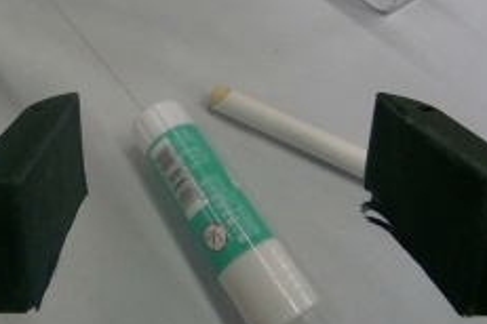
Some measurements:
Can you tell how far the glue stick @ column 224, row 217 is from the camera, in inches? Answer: 6.5 inches, roughly.
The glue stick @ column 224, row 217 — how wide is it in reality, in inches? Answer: About 0.9 inches across.
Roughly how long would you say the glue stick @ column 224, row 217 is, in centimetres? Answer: Roughly 9.4 centimetres at its longest.
